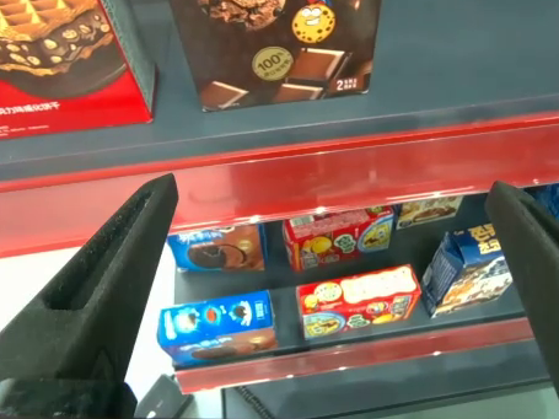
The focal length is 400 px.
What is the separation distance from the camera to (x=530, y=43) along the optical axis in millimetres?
217

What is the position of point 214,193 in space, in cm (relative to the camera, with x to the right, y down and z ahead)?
(-3.1, -0.8, 19.3)

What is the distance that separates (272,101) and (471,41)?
0.402 feet

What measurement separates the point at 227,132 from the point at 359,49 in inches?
2.75

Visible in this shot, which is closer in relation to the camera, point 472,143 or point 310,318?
point 472,143

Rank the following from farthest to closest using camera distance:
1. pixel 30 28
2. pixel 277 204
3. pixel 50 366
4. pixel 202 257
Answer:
pixel 202 257, pixel 277 204, pixel 30 28, pixel 50 366

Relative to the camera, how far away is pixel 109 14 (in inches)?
6.05

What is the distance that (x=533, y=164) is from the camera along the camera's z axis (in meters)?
0.199

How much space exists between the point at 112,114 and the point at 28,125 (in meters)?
0.038

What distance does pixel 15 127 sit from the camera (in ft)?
0.620

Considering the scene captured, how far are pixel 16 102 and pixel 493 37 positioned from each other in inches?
9.66

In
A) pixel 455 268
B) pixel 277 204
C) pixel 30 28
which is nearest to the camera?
pixel 30 28

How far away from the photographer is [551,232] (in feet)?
0.323

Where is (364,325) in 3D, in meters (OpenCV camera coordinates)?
(0.110, 0.149, 0.509)

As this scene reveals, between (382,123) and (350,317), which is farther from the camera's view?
(350,317)

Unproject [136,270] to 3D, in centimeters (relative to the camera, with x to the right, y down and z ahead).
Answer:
(-3.4, 1.5, 9.9)

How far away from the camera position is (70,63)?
16.6 centimetres

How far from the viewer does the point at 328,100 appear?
196mm

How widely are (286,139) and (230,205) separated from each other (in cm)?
4.2

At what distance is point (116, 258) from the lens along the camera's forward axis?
9.1 centimetres

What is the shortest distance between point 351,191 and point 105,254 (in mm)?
131

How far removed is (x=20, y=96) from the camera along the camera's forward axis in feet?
0.576

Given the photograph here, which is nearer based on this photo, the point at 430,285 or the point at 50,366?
the point at 50,366
